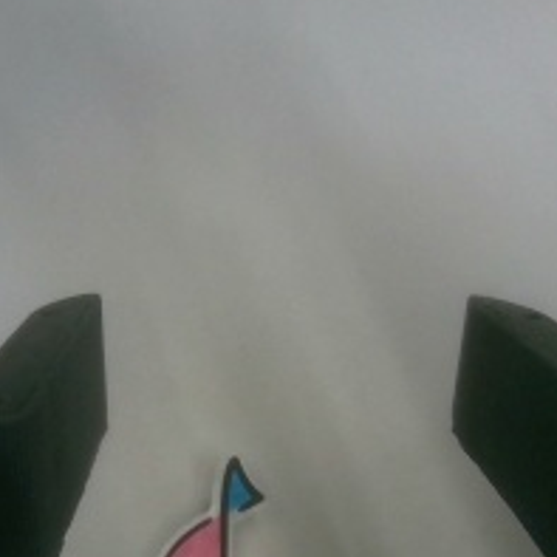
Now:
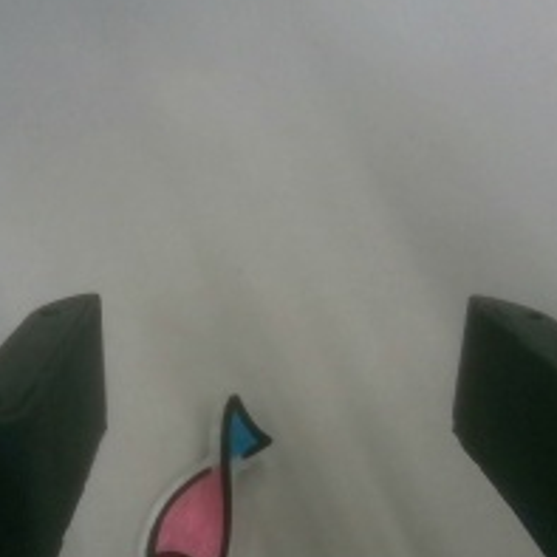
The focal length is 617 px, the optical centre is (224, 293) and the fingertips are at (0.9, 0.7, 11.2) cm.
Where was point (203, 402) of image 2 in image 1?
[206, 459]
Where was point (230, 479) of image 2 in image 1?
[227, 529]
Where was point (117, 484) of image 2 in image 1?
[126, 523]
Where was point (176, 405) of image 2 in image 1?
[182, 461]
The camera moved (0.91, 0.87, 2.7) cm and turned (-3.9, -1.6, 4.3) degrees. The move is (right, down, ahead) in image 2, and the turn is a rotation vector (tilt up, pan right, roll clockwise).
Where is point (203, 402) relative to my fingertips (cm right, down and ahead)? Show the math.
Match in image 1: (206, 459)
Lens distortion: small
With the camera's turn undone = (206, 459) rotated by (3.9, 1.6, -4.3) degrees = (234, 415)
Disparity in x = 234 - 203 = 31 px
Pixels from centre = 234 - 224 = 10 px
Depth = (focal length * move right - pixels from centre * move ahead) / disparity = (617 * 0.91 - 10 * 2.7) / 31 = (561.47 - 27) / 31 = 534.47 / 31 = 17.2 cm
Right of the camera = (x - centre x) * depth / focal length = (203 - 224) * 17.2 / 617 = -0.6 cm
Down from the camera = (y - centre y) * depth / focal length = (402 - 293) * 17.2 / 617 = 3.0 cm
Offset = (right, down, depth) - fingertips = (-0.6, 3.0, 17.2) - (0.9, 0.7, 11.2) = (-1.5, 2.3, 6.0) cm
Between the fingers? no
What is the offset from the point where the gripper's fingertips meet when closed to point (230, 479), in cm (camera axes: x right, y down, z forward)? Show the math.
Match in image 1: (227, 529)
Lens distortion: small
With the camera's turn undone = (227, 529) rotated by (3.9, 1.6, -4.3) degrees = (260, 481)
Disparity in x = 260 - 230 = 30 px
Pixels from centre = 260 - 224 = 36 px
Depth = (focal length * move right - pixels from centre * move ahead) / disparity = (617 * 0.91 - 36 * 2.7) / 30 = (561.47 - 97.2) / 30 = 464.27 / 30 = 15.5 cm
Right of the camera = (x - centre x) * depth / focal length = (230 - 224) * 15.5 / 617 = 0.2 cm
Down from the camera = (y - centre y) * depth / focal length = (479 - 293) * 15.5 / 617 = 4.7 cm
Offset = (right, down, depth) - fingertips = (0.2, 4.7, 15.5) - (0.9, 0.7, 11.2) = (-0.7, 4.0, 4.3) cm
Between the fingers? no
